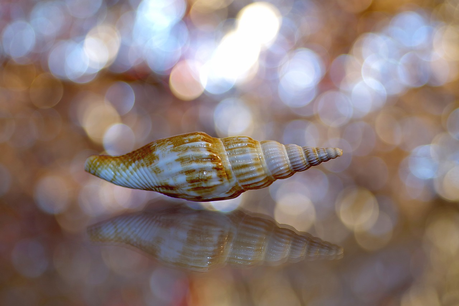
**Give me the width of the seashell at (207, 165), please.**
around 6 mm

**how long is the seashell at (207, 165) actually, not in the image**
around 25 mm

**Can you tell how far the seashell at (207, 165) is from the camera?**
around 45 mm

